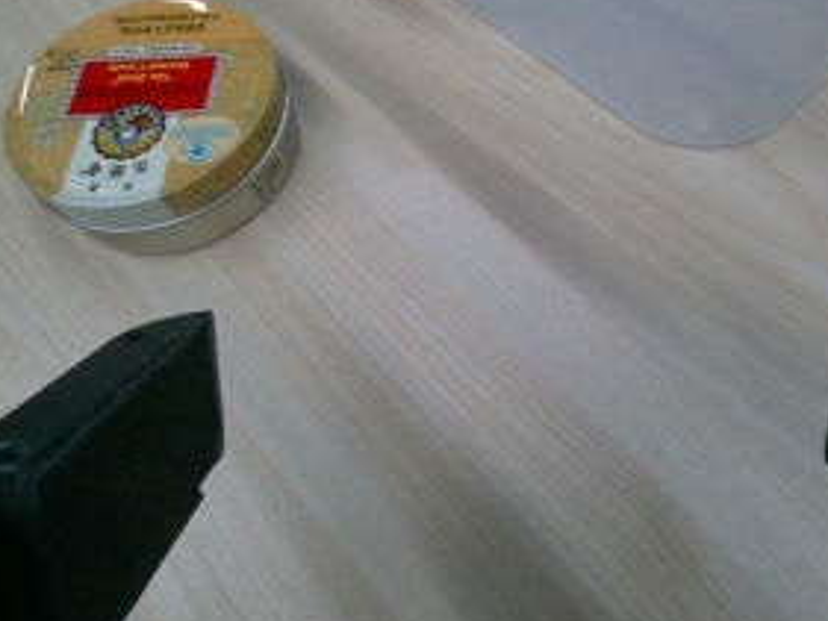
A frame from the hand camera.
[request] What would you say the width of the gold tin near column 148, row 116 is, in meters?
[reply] ~0.065 meters
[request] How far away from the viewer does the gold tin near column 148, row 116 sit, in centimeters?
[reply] ~15.8 centimeters
